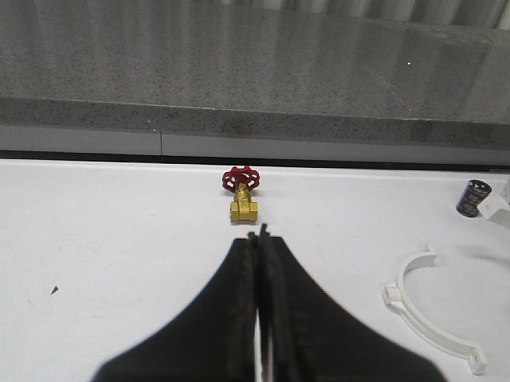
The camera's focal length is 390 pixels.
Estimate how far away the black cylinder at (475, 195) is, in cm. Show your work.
True size ≈ 5.4 cm
Edge pixels: (465, 216), (482, 181)
Apparent size = √((482 − 465)² + (216 − 181)²) = 39 px
Depth = focal length × true size ÷ apparent size = 390 × 5.4 ÷ 39 = 54.0 cm
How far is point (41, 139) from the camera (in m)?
0.560
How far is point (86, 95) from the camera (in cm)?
53.5
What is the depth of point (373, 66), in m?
0.774
